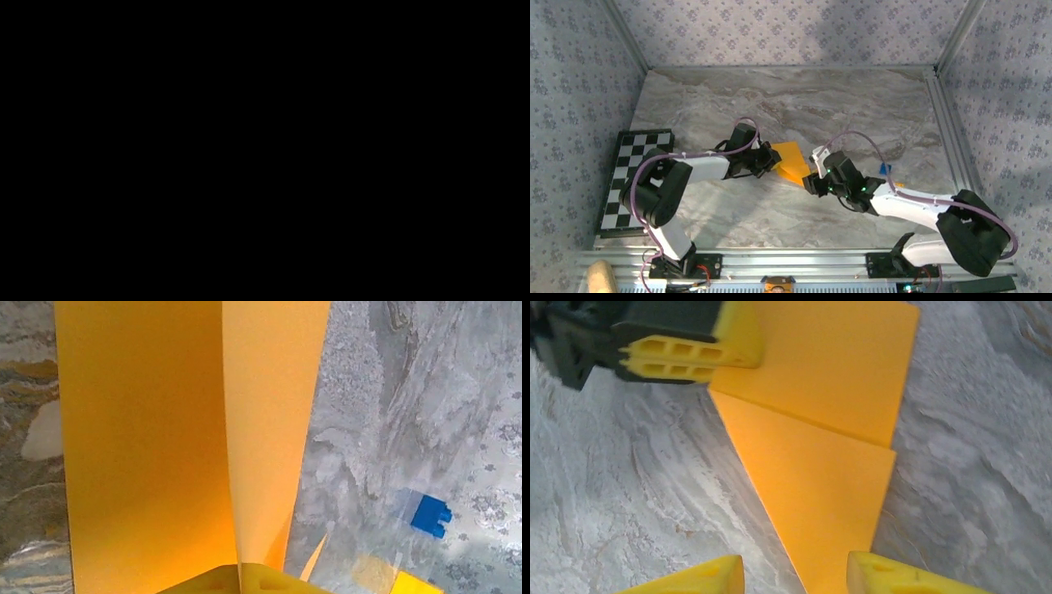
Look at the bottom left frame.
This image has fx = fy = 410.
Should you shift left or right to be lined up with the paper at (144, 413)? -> left
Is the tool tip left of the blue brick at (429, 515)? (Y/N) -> Y
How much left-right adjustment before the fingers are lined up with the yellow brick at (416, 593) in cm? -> right: 17.1
